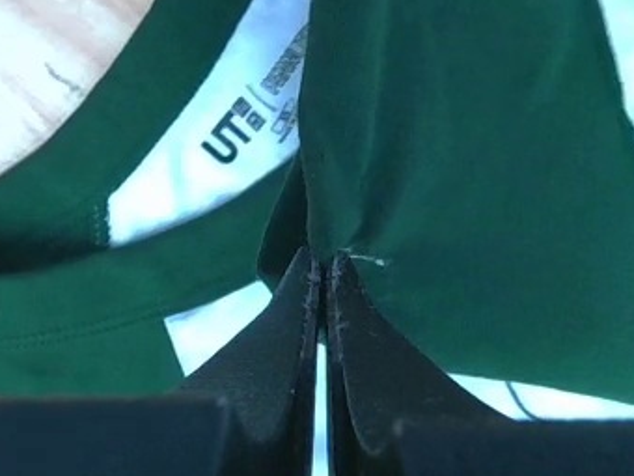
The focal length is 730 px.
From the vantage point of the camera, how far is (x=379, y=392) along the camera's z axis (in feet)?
0.270

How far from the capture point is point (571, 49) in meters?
0.220

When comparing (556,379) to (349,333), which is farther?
(556,379)

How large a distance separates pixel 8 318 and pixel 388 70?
0.429 ft

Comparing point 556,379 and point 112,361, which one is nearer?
point 112,361

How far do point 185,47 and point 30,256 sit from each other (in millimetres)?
76

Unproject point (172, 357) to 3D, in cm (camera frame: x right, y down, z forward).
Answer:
(-4.5, 3.7, 22.9)

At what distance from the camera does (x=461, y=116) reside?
219mm

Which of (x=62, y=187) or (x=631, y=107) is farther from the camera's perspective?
(x=631, y=107)

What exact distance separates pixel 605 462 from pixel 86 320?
0.671ft

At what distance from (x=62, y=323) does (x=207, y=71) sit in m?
0.086

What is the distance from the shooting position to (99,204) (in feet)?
0.700

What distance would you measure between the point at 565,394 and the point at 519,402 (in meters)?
0.018

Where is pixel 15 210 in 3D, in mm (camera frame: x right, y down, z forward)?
(-86, -8, 209)

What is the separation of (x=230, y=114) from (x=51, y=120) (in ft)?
0.165

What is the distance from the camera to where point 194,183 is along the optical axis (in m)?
0.214

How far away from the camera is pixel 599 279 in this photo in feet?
0.812

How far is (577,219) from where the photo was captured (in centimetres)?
23.9

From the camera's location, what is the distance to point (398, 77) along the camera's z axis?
0.670 feet

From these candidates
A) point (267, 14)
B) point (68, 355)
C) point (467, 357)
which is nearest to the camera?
point (267, 14)

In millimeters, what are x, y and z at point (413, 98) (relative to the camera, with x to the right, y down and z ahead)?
(28, -41, 209)

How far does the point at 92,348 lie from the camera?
224 mm

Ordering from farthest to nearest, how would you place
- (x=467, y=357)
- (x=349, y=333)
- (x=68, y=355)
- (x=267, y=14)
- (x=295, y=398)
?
(x=467, y=357) → (x=68, y=355) → (x=267, y=14) → (x=349, y=333) → (x=295, y=398)
